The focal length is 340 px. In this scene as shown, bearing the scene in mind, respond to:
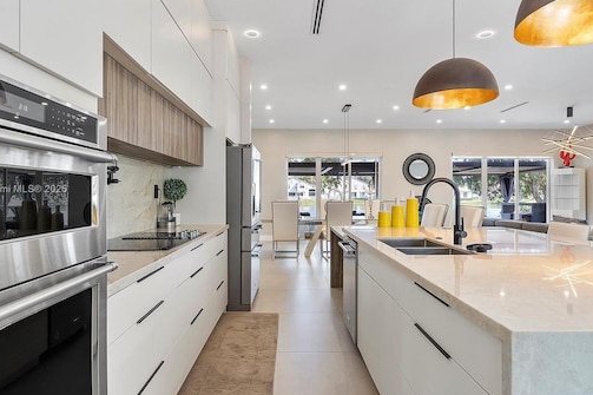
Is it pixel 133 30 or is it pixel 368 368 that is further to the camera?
pixel 368 368

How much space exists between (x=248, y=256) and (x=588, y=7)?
10.0 feet

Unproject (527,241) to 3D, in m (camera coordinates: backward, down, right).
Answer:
(-2.28, 0.28, 1.52)

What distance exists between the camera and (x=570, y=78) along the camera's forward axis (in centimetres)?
491

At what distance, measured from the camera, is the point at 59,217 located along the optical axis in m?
0.97

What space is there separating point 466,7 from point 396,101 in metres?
3.19

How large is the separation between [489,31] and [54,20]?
12.4 ft

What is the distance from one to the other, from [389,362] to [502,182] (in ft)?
30.7

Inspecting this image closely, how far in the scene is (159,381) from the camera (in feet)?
5.43

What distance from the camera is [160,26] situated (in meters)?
2.01

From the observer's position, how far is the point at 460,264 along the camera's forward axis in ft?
4.76

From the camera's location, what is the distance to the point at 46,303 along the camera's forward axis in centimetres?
88

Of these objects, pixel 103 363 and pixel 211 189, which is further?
pixel 211 189

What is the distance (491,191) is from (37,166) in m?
10.4

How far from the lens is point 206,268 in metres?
2.61

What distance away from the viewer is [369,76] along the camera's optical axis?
4799 mm

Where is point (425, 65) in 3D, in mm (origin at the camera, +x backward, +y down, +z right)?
(-4414, -1708, 1657)

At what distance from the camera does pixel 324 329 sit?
3.05m

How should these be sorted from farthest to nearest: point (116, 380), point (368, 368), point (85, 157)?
point (368, 368) → point (116, 380) → point (85, 157)

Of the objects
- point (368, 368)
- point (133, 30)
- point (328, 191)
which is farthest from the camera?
point (328, 191)

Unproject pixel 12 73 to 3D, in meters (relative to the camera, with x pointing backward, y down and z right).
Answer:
(-0.88, -0.32, -0.74)

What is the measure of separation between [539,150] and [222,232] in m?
9.33

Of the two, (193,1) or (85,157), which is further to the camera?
(193,1)
